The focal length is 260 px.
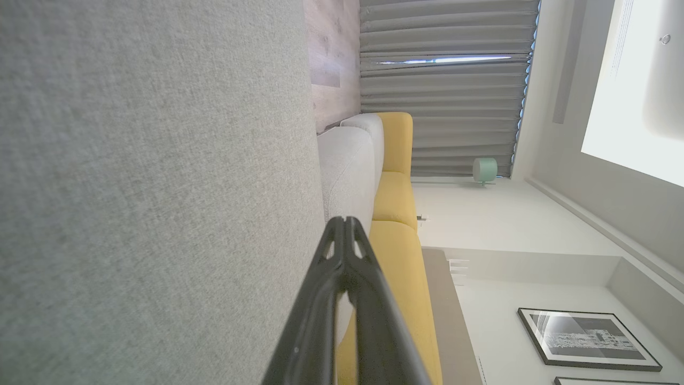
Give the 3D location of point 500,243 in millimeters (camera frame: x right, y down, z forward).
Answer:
(1235, 302, 2001)

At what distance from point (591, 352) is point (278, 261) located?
1997 mm

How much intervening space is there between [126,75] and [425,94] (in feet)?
11.81

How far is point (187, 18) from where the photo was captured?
13.0 cm

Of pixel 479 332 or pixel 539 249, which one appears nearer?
pixel 479 332

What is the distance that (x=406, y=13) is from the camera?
2974 mm

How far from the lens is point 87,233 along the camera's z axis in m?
0.09

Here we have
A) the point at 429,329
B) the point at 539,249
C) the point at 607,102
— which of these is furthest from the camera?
the point at 607,102

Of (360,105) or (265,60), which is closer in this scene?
(265,60)

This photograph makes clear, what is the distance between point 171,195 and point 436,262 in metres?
1.91

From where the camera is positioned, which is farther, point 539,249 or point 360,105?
point 360,105

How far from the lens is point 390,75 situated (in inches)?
127.60

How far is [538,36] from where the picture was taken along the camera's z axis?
9.105ft

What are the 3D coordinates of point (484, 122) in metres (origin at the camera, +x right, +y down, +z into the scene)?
(1.803, -1.028, 3.247)

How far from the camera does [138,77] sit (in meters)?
0.11

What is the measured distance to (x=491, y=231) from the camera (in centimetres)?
216.1

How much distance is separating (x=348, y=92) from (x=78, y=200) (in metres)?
2.69

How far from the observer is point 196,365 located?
14.3 cm

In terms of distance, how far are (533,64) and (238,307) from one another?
3.90 m

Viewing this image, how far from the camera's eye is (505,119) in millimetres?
3198

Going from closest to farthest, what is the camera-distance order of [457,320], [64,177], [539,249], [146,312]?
[64,177]
[146,312]
[457,320]
[539,249]

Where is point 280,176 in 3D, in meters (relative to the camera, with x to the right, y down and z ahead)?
(-0.055, -0.025, 0.237)

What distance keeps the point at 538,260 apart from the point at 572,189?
1319 mm
